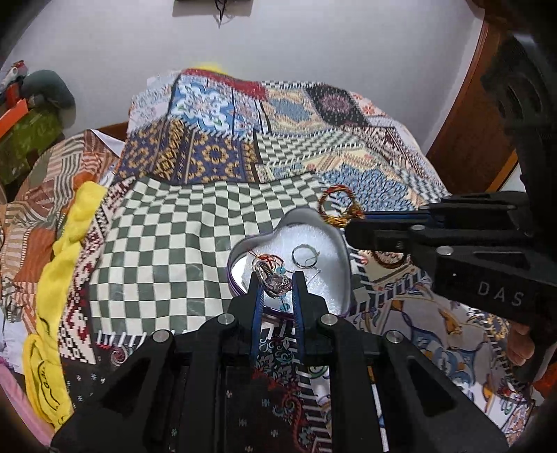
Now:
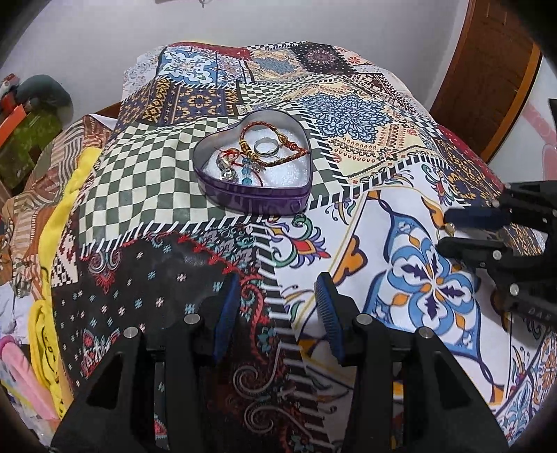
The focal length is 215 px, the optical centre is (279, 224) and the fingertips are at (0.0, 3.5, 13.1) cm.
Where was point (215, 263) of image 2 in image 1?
[258, 379]
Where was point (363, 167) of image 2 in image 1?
[388, 271]
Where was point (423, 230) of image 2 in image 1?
[438, 340]
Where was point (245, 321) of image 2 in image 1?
[288, 424]
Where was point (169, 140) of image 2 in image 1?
[190, 222]
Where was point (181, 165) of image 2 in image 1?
[207, 259]
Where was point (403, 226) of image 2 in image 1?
[421, 341]
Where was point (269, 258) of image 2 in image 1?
[305, 371]
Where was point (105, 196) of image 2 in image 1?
[121, 284]
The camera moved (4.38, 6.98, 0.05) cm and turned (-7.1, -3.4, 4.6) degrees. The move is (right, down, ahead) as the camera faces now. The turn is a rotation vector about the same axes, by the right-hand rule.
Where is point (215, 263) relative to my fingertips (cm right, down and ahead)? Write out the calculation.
Match in image 1: (258, 379)
Lens distortion: too large to triangulate
Depth by eye: about 13.8 cm
Right of the camera: about -4.3 cm
Down from the camera: about 2.6 cm
From the fingertips = (right, down, depth) - fingertips = (-4.3, 2.6, 13.8) - (0.0, 3.5, 13.1) = (-4.3, -0.9, 0.7) cm
Between the fingers? maybe
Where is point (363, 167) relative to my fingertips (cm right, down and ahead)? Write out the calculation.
Match in image 1: (388, 271)
Lens distortion: too large to triangulate
Depth by eye: about 19.3 cm
Right of the camera: about 8.3 cm
Down from the camera: about -5.6 cm
From the fingertips = (right, down, depth) - fingertips = (8.3, -5.6, 19.3) - (0.0, 3.5, 13.1) = (8.3, -9.1, 6.2) cm
Between the fingers? no
